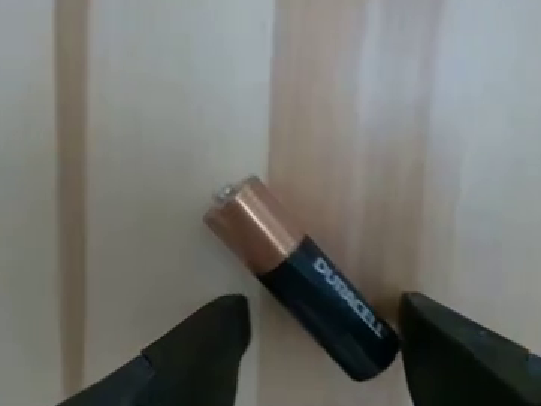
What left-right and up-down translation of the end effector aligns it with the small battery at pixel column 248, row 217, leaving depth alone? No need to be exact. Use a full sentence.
The in-plane displacement between the gripper axis and the small battery at pixel column 248, row 217 amounts to 1 cm left and 3 cm up.
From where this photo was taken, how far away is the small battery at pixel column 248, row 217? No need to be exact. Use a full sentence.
The small battery at pixel column 248, row 217 sits 9 cm from the camera.
